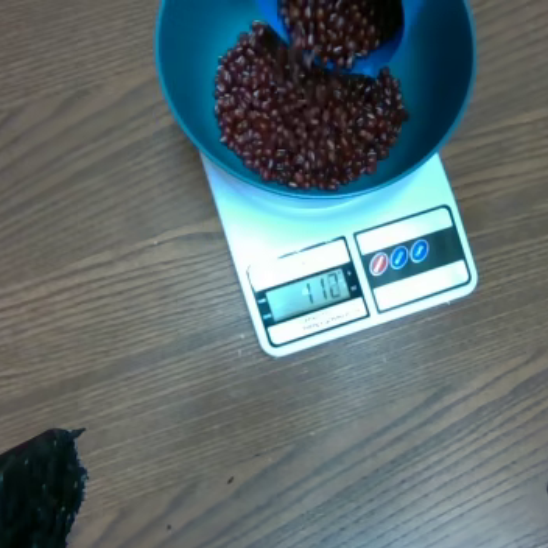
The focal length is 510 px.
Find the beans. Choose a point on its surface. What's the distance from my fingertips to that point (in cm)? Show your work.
Where the fingertips would meet: at (323, 460), depth ~ 9.5 cm
Beans: at (302, 115), depth ~ 30.8 cm
Ahead = object depth - fingertip depth = 30.8 - 9.5 = 21.3 cm
Right of the fingertips ~ -1.5 cm
Down from the fingertips ~ -13.5 cm
Distance = sqrt(ahead**2 + right**2 + down**2) = sqrt(21.3**2 + (-1.5)**2 + (-13.5)**2) = 25.3 cm
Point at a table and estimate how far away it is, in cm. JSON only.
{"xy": [63, 234], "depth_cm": 34.4}
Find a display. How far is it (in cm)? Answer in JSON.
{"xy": [315, 291], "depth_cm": 33.1}
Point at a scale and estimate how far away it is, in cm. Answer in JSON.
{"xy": [343, 266], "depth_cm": 33.3}
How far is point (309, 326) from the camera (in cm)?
33.1
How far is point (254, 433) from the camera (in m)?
0.34
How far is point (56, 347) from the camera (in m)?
0.34
